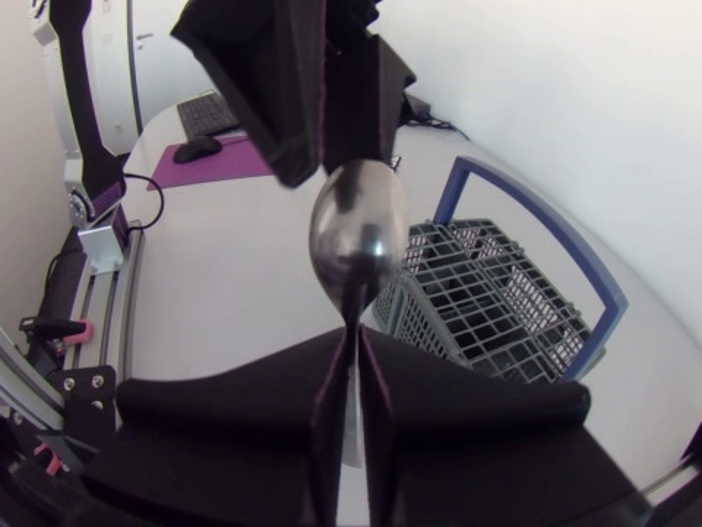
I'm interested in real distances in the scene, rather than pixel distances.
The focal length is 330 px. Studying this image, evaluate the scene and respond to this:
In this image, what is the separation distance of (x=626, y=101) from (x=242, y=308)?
2.677 ft

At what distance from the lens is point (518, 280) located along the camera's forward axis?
305 millimetres

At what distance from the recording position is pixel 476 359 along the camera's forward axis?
23.4 centimetres

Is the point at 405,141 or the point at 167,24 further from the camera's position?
the point at 167,24

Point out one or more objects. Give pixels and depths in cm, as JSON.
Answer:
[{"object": "blue handle", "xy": [546, 220], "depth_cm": 21.0}, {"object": "metal spoon", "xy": [354, 240], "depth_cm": 8.5}]

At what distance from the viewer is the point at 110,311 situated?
1.075 feet

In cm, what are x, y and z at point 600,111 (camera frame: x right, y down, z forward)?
(55.4, -32.9, 52.7)

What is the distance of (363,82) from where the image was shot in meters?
0.118

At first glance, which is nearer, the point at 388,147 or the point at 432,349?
the point at 388,147

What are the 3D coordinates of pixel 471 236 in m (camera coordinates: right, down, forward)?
(0.138, -0.030, 0.363)

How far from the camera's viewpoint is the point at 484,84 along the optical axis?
2.745ft

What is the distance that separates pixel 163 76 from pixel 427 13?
1.963 metres

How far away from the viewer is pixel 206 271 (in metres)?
0.443

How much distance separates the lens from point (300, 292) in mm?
432

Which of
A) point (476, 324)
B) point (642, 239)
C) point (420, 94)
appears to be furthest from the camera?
point (420, 94)

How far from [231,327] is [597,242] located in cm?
73.4

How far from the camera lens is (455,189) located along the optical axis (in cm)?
32.0

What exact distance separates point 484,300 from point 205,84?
2478mm
